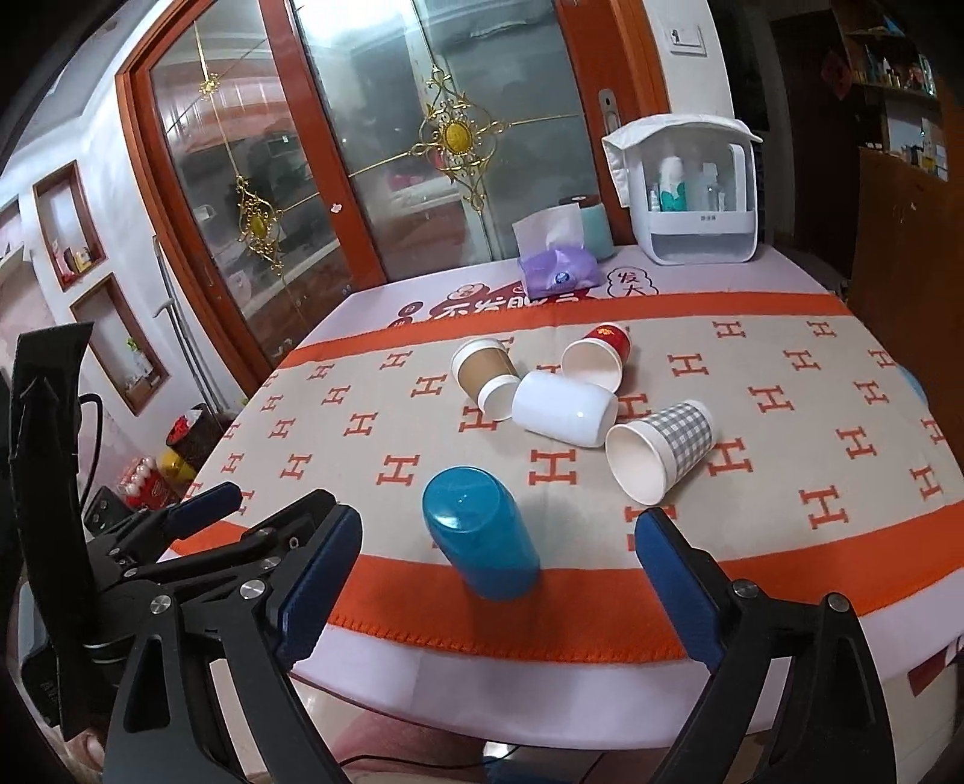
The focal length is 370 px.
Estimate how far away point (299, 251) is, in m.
1.039
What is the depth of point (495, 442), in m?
0.413
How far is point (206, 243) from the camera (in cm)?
94.2
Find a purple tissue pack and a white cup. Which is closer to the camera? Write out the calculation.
Purple tissue pack: at (557, 271), depth ≈ 62.3 cm
White cup: at (557, 406), depth ≈ 35.8 cm
Depths: 35.8 < 62.3
Answer: white cup
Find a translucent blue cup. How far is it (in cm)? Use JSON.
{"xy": [473, 518], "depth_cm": 22.3}
